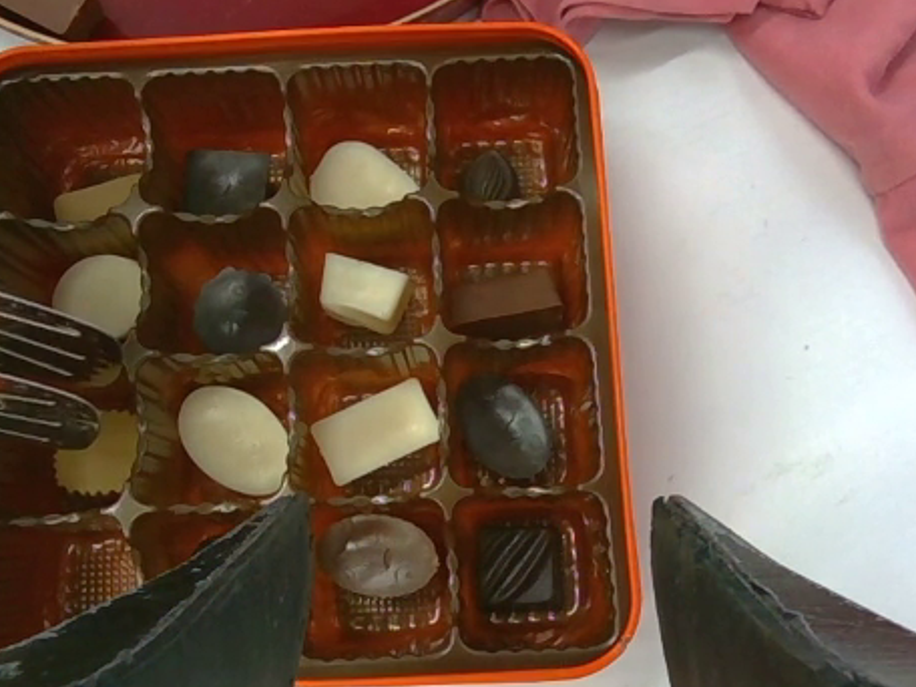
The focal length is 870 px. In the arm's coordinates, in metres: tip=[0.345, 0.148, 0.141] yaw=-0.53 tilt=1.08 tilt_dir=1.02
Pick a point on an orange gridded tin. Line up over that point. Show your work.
Orange gridded tin: pixel (81, 115)
Where the gripper would land: (468, 543)
Gap right in the image ≈ -0.119 m
Gap up in the image ≈ 0.131 m
Image right, in the arm's axes = (cos(yaw), sin(yaw)) = (cos(-0.53), sin(-0.53)) = (0.863, -0.506)
Image up, in the arm's axes = (-sin(yaw), cos(yaw)) = (0.506, 0.863)
Move = gap right · image right + gap up · image up = -0.119 · (0.863, -0.506) + 0.131 · (0.506, 0.863) = (-0.036, 0.173) m
New position = tip + move = (0.345, 0.148) + (-0.036, 0.173) = (0.309, 0.321) m
Distance to move = √((-0.036)² + 0.173²) = 0.177 m
Lined up before moving (within 0.02 m)? 0.177 ≥ 0.02, so no
